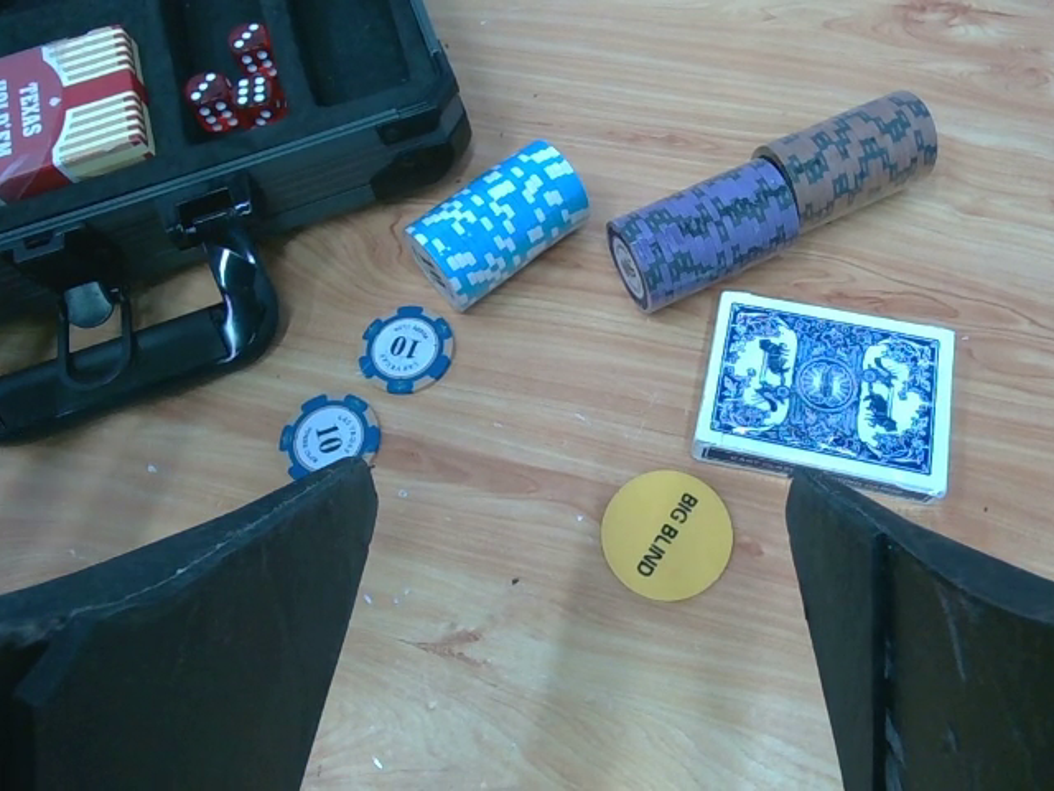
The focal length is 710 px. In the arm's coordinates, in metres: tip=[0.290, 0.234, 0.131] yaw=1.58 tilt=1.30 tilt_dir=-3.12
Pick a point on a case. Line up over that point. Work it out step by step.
Case: pixel (66, 251)
Where the gripper would land: (607, 574)
Gap right in the picture ~ -0.201 m
Gap up in the picture ~ 0.112 m
Picture right, in the arm's axes = (cos(yaw), sin(yaw)) = (cos(1.58), sin(1.58)) = (-0.009, 1.000)
Picture up, in the arm's axes = (-sin(yaw), cos(yaw)) = (-1.000, -0.009)
Move = gap right * picture right + gap up * picture up = -0.201 * (-0.009, 1.000) + 0.112 * (-1.000, -0.009) = (-0.110, -0.202) m
Target = tip + move = (0.290, 0.234) + (-0.110, -0.202) = (0.180, 0.032) m
Length of the move = sqrt((-0.110)**2 + (-0.202)**2) = 0.230 m
Lined up already (within 0.02 m)? 0.230 >= 0.02, so no
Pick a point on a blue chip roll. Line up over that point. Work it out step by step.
Blue chip roll: pixel (517, 210)
Where the gripper would land: (607, 574)
Gap right in the picture ~ -0.033 m
Gap up in the picture ~ 0.134 m
Picture right, in the arm's axes = (cos(yaw), sin(yaw)) = (cos(1.58), sin(1.58)) = (-0.009, 1.000)
Picture up, in the arm's axes = (-sin(yaw), cos(yaw)) = (-1.000, -0.009)
Move = gap right * picture right + gap up * picture up = -0.033 * (-0.009, 1.000) + 0.134 * (-1.000, -0.009) = (-0.134, -0.034) m
Target = tip + move = (0.290, 0.234) + (-0.134, -0.034) = (0.156, 0.200) m
Length of the move = sqrt((-0.134)**2 + (-0.034)**2) = 0.138 m
Lined up already (within 0.02 m)? 0.138 >= 0.02, so no
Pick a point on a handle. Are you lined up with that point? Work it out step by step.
Handle: pixel (9, 411)
Where the gripper would land: (607, 574)
Gap right in the picture ~ -0.230 m
Gap up in the picture ~ 0.060 m
Picture right, in the arm's axes = (cos(yaw), sin(yaw)) = (cos(1.58), sin(1.58)) = (-0.009, 1.000)
Picture up, in the arm's axes = (-sin(yaw), cos(yaw)) = (-1.000, -0.009)
Move = gap right * picture right + gap up * picture up = -0.230 * (-0.009, 1.000) + 0.060 * (-1.000, -0.009) = (-0.058, -0.231) m
Target = tip + move = (0.290, 0.234) + (-0.058, -0.231) = (0.232, 0.003) m
Length of the move = sqrt((-0.058)**2 + (-0.231)**2) = 0.238 m
Lined up (within 0.02 m)? 0.238 >= 0.02, so no
